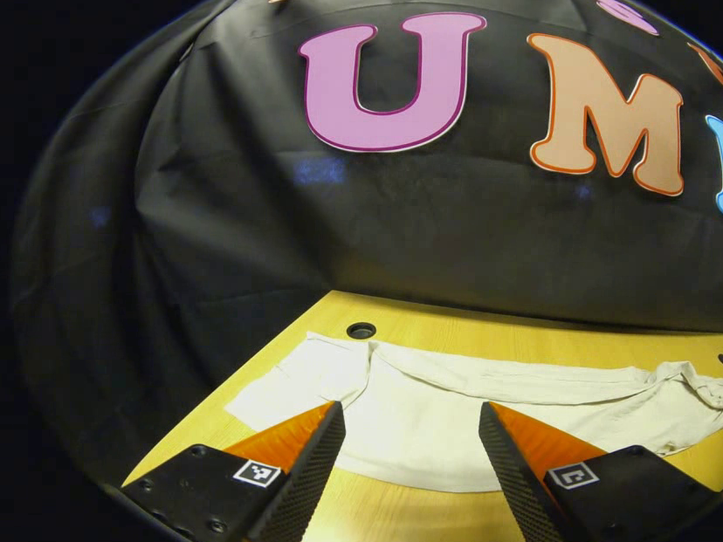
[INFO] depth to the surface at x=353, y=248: 52.0cm.
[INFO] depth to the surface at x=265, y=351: 44.7cm.
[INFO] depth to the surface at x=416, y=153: 37.4cm.
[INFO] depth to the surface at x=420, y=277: 50.2cm.
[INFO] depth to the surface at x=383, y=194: 43.4cm.
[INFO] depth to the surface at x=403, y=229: 45.7cm.
